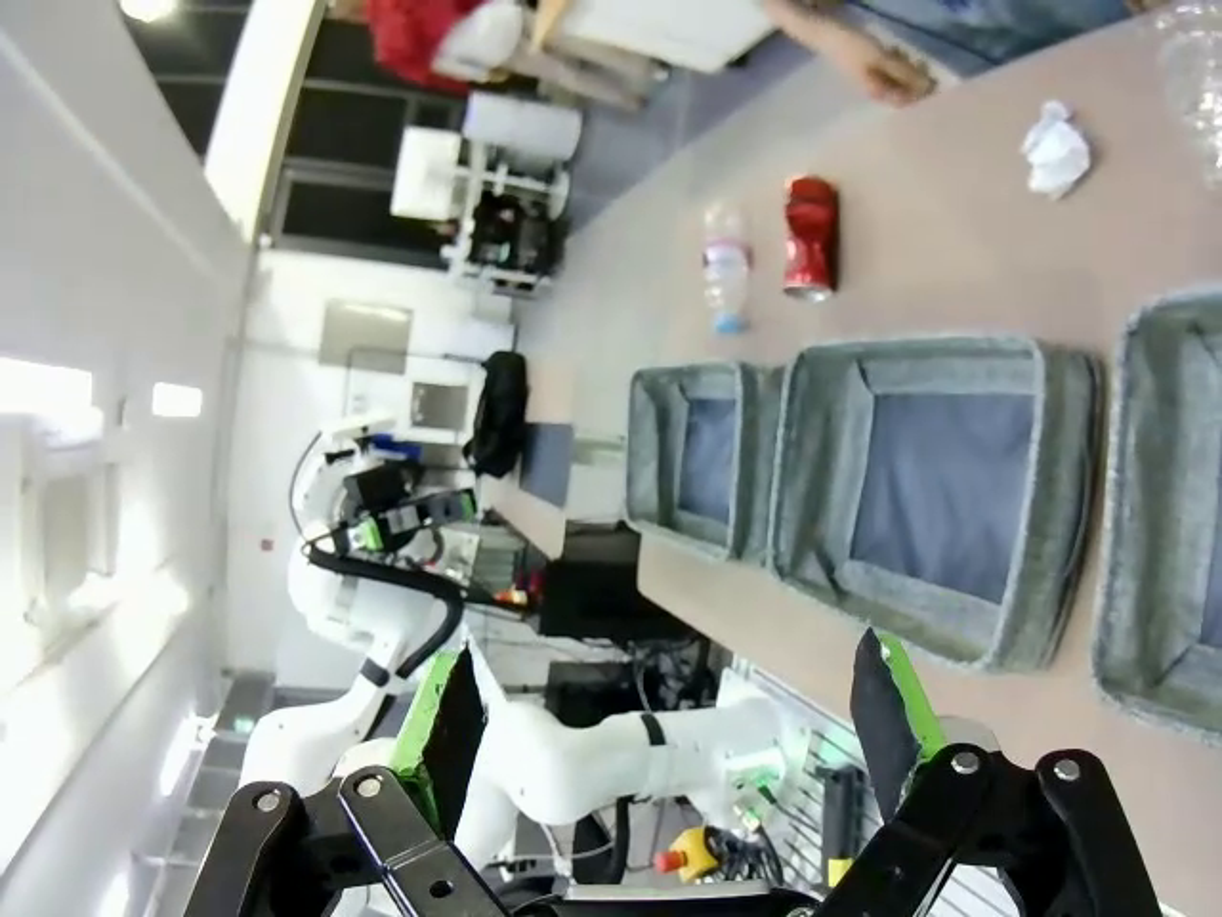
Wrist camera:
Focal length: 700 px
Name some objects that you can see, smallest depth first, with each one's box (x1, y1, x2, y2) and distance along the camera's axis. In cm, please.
1. gray fabric bin: [1092, 288, 1222, 743], 31.2 cm
2. crumpled white paper: [1022, 99, 1090, 201], 37.9 cm
3. gray fabric bin: [769, 338, 1098, 671], 53.6 cm
4. red soda can: [783, 176, 838, 302], 67.8 cm
5. clear plastic bottle: [703, 203, 752, 334], 83.7 cm
6. gray fabric bin: [626, 363, 783, 564], 93.1 cm
7. black backpack: [462, 352, 529, 478], 234.3 cm

